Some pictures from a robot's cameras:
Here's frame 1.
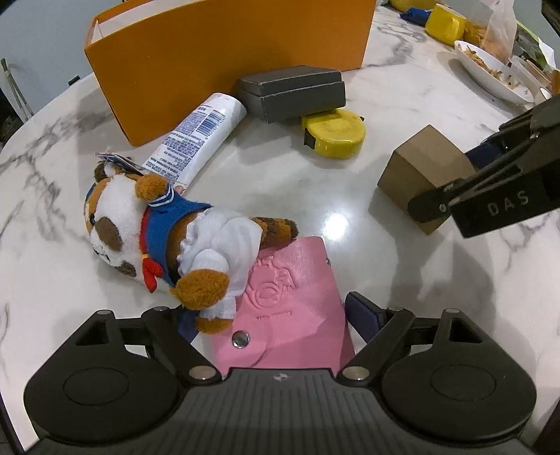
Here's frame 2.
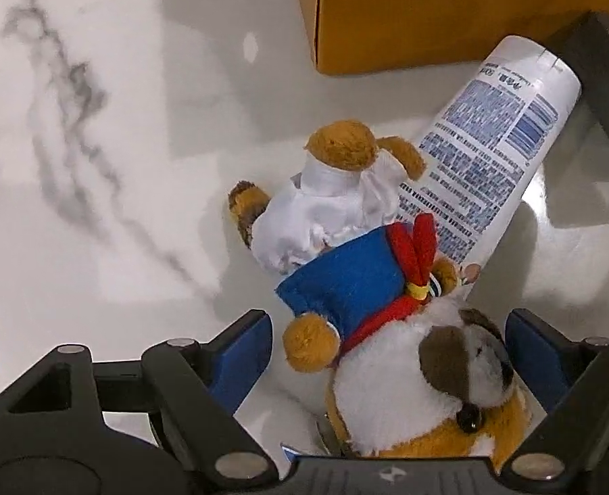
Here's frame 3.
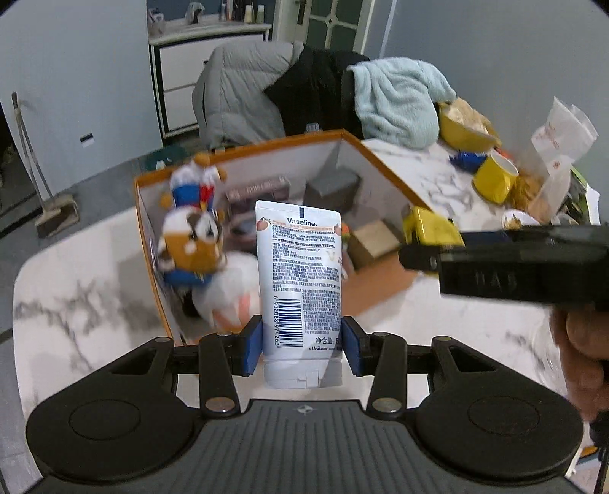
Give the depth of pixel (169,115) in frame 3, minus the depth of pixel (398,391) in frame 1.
128.5 centimetres
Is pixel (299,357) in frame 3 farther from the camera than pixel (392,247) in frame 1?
no
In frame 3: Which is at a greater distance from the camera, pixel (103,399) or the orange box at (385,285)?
the orange box at (385,285)
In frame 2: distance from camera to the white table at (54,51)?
20.6 centimetres
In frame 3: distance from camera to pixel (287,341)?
12.7 centimetres
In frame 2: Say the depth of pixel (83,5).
21.1 centimetres
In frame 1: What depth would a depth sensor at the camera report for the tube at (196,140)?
16.7 centimetres
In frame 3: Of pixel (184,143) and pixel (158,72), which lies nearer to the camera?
pixel (158,72)
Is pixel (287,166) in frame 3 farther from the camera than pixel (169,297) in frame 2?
yes
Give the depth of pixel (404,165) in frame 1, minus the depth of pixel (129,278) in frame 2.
-3.3 centimetres
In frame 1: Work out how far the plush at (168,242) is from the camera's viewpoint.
11.5 centimetres
